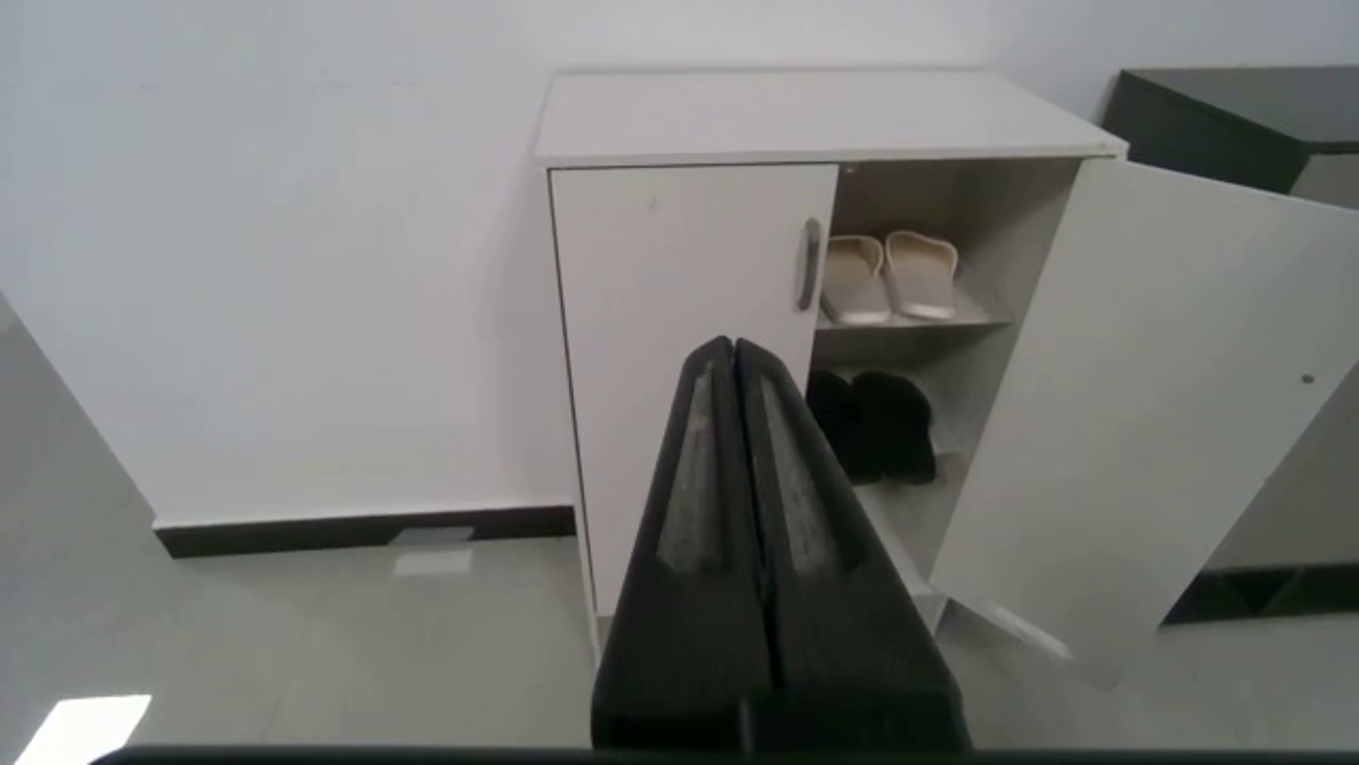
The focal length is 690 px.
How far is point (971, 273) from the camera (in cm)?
85.2
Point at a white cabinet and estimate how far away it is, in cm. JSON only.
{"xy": [831, 117], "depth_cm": 67.3}
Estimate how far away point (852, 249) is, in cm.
83.4
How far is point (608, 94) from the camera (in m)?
0.731
